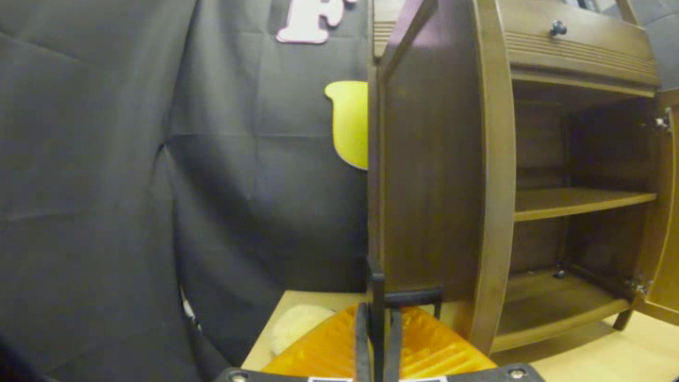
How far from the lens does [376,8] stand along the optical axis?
1.203ft

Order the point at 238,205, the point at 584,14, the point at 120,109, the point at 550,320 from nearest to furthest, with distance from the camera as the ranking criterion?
the point at 584,14, the point at 550,320, the point at 120,109, the point at 238,205

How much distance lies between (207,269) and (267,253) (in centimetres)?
22.8

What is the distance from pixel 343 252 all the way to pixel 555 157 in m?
0.733

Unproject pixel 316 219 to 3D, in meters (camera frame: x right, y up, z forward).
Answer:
(-0.074, -0.103, 0.955)

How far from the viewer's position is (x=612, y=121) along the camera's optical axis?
0.470 m

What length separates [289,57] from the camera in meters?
0.930

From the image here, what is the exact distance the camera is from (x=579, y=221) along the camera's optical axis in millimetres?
644

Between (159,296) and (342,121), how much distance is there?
2.741 ft

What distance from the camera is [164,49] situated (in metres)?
0.746

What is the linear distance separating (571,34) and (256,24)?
100.7 cm

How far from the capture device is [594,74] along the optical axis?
0.343 m

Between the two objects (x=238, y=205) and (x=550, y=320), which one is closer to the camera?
(x=550, y=320)

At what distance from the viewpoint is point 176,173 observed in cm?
90.1

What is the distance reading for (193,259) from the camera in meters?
0.927

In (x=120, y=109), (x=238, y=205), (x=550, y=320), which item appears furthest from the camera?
(x=238, y=205)

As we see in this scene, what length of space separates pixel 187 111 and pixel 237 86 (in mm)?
198

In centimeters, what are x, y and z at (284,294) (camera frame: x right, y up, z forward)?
(-19.3, -40.5, 96.8)

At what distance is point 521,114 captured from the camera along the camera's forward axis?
27.32 inches

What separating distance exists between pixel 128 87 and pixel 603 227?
4.291ft

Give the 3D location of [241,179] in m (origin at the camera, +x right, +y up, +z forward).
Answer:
(-0.312, 0.034, 0.929)

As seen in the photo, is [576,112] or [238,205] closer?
[576,112]

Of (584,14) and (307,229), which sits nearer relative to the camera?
(584,14)
